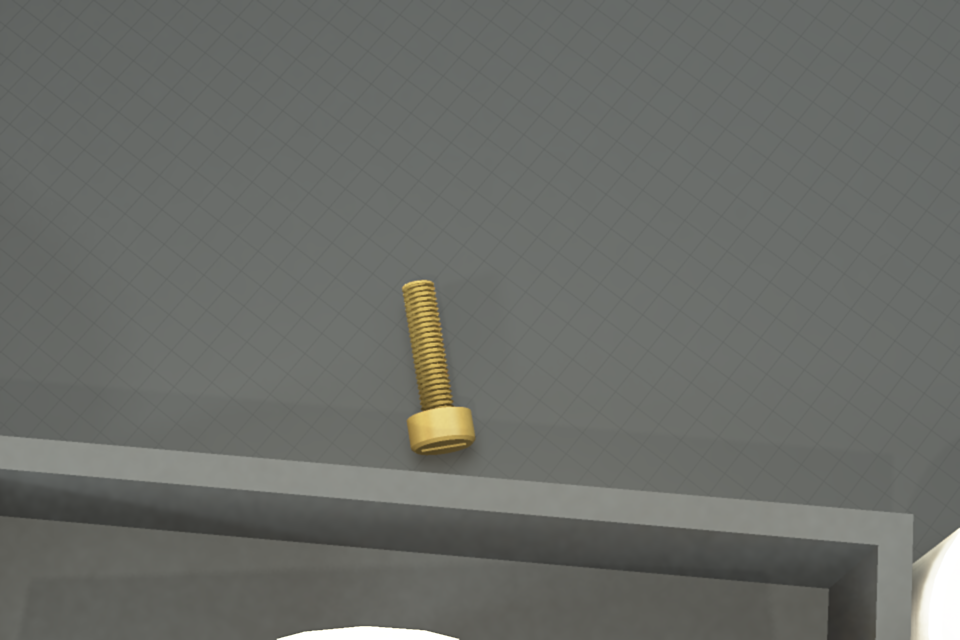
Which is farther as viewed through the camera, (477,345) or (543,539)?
(477,345)

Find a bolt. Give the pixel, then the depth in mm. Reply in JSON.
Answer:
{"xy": [432, 379], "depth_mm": 531}

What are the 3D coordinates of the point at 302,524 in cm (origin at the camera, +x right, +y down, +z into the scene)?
(-4.9, 5.6, 50.0)

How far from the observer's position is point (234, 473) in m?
0.461

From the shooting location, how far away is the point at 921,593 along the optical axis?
0.455 meters

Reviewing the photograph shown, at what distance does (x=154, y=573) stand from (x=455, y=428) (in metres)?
0.096

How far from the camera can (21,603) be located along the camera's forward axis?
52.5 cm

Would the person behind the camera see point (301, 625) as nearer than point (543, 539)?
No

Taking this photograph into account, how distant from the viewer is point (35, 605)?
524 mm

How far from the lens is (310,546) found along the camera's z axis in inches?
20.80

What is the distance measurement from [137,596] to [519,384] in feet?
0.416

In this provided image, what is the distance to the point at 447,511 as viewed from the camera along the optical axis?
18.24 inches

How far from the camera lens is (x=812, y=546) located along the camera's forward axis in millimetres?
464

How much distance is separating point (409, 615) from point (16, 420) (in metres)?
0.131

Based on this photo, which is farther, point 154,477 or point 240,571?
point 240,571

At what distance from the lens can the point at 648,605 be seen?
0.522 m

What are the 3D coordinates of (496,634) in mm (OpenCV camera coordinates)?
(5, 89, 520)

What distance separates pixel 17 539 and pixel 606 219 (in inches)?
7.83
